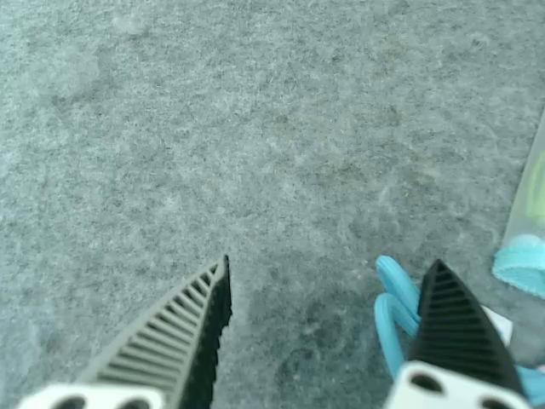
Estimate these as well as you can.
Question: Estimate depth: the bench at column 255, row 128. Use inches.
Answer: 7.5

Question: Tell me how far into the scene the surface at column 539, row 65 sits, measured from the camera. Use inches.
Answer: 7.6

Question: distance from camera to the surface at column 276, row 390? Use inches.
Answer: 5.8

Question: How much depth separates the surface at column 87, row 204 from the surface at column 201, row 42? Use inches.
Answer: 1.3

